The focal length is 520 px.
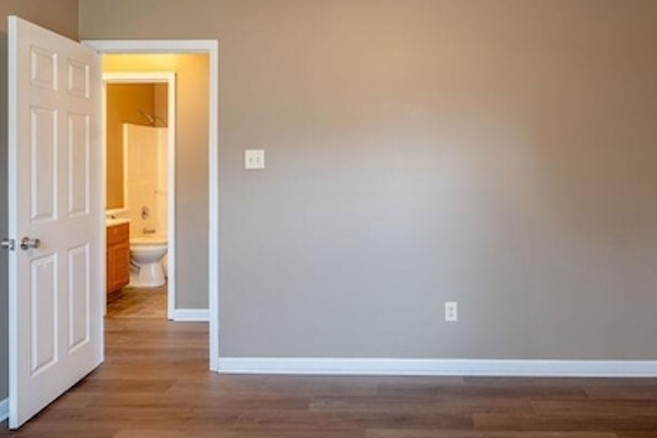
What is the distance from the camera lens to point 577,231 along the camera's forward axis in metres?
2.89

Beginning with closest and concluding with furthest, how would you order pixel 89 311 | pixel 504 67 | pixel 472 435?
1. pixel 472 435
2. pixel 504 67
3. pixel 89 311

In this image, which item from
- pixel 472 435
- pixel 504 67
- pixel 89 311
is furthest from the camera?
pixel 89 311

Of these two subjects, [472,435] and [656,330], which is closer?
[472,435]

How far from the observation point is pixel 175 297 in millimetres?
4510

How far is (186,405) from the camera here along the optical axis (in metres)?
2.93

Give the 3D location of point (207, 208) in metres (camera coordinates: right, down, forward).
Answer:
(-0.98, -0.11, 4.46)

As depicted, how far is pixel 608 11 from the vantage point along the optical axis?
2731 mm

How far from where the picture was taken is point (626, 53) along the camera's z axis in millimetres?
2740

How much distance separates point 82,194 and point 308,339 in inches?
61.0

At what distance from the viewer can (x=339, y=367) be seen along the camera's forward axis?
3218 millimetres

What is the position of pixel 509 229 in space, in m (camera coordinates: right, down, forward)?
(1.08, 0.06, 2.95)

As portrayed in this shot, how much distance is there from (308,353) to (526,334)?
131 centimetres

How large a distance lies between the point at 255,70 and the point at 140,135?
3262 millimetres

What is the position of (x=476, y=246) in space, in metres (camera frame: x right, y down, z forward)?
(0.88, 0.16, 3.00)

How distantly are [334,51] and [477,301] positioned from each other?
67.5 inches

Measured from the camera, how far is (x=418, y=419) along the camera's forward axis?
2606 mm

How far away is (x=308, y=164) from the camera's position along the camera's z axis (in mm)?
3113

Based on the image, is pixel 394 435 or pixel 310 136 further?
pixel 310 136

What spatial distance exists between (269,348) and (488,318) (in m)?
1.32

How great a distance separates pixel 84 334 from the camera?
333cm

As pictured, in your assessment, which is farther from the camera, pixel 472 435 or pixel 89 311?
pixel 89 311

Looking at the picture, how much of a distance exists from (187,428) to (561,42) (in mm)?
2857
